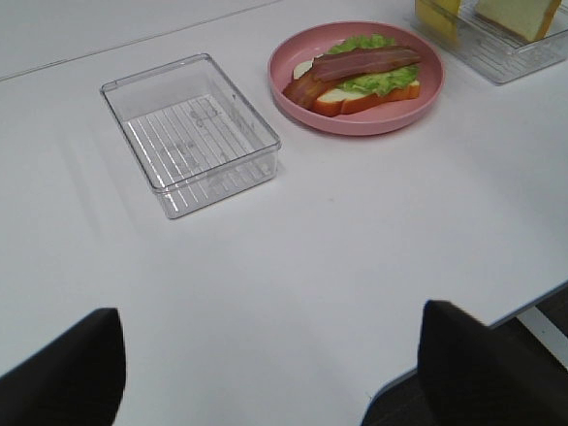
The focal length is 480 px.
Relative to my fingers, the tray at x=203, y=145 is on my left.
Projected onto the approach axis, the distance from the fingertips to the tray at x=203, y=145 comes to 43.0 centimetres.
